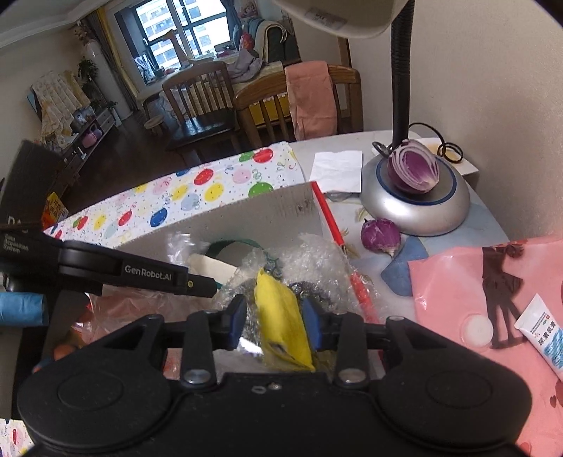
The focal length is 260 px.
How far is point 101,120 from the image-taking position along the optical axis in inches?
121.47

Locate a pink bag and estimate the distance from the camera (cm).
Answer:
(485, 291), 22.1 cm

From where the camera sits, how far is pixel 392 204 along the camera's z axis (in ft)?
1.036

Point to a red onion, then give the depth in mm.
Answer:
(413, 171), 283 mm

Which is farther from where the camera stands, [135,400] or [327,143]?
[327,143]

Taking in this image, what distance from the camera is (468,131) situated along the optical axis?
1.132 ft

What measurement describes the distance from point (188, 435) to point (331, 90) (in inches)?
36.41

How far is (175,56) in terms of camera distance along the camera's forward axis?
3.393 metres

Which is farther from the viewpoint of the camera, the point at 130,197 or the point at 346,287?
the point at 130,197

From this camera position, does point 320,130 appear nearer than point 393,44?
No

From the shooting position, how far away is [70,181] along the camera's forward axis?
7.790 feet

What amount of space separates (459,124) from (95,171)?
3492 millimetres

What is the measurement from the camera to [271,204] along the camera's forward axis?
27.2 centimetres

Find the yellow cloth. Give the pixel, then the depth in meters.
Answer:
[281,316], 0.140 meters

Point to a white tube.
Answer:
(543,339)

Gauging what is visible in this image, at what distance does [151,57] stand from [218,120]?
11.674 feet

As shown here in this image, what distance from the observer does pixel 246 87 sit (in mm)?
753

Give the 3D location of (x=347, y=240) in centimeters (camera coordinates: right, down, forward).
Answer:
(9.1, 0.2, 33.0)

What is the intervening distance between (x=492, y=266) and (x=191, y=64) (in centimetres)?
425.6

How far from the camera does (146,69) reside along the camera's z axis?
3448 mm

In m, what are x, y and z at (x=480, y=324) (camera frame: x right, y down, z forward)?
(0.213, 0.089, 0.202)
